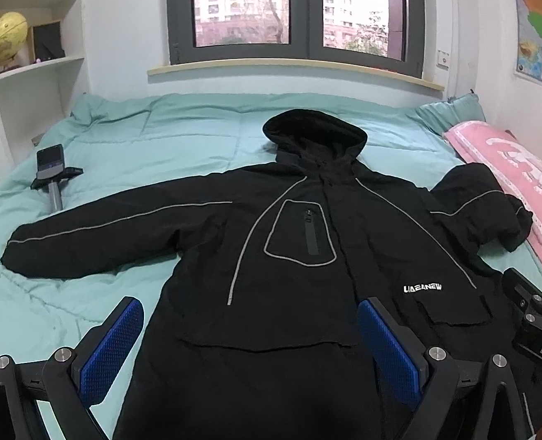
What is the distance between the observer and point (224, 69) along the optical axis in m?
0.86

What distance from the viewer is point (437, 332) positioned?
0.24 m

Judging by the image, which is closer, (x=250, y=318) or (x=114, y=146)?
(x=250, y=318)

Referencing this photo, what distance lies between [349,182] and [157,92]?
33.30 inches

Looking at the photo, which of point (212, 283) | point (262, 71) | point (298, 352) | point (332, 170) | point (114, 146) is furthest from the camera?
point (262, 71)

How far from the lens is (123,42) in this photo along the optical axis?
2.395ft

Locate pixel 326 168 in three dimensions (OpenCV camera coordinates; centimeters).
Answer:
(12.2, -11.2, 54.2)

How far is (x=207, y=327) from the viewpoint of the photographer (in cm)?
24.5

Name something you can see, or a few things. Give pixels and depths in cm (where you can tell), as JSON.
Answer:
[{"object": "window", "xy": [295, 3]}, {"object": "black hooded jacket", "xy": [299, 230], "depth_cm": 39.0}, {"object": "pink pillow", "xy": [519, 181]}, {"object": "bookshelf", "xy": [37, 19]}, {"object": "small stand", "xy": [52, 170], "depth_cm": 45.3}, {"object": "teal bed", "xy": [133, 139], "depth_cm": 70.1}]

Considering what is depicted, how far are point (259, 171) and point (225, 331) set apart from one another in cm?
35.6

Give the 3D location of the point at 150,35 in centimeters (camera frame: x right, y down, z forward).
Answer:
(-45.9, -73.6, 73.9)

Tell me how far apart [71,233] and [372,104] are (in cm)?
106.9

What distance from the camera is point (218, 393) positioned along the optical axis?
7.25 inches

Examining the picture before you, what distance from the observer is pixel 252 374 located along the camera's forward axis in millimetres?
206

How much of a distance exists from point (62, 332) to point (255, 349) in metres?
0.24

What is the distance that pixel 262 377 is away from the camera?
0.20 meters

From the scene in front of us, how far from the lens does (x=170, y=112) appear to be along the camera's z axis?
2.737 ft

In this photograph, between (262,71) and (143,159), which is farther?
(262,71)
